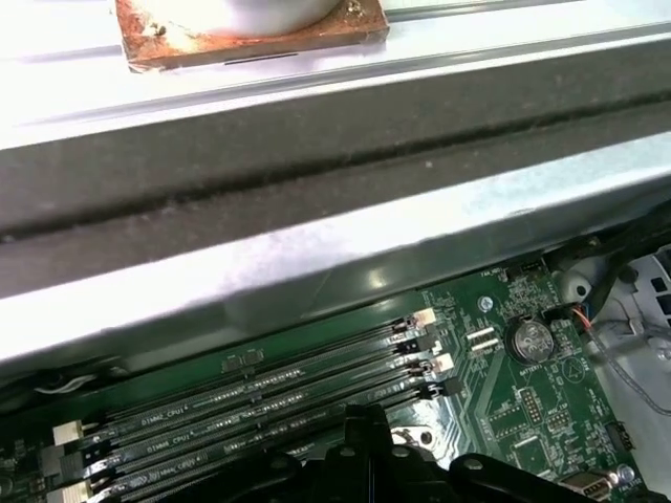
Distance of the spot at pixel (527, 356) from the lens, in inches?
7.7 inches
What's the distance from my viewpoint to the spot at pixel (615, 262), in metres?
0.244 metres
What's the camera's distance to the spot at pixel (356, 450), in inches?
4.2 inches
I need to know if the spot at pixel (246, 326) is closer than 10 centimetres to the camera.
no
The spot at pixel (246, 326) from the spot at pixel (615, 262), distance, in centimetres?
21.8 centimetres
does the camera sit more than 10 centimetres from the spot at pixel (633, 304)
yes
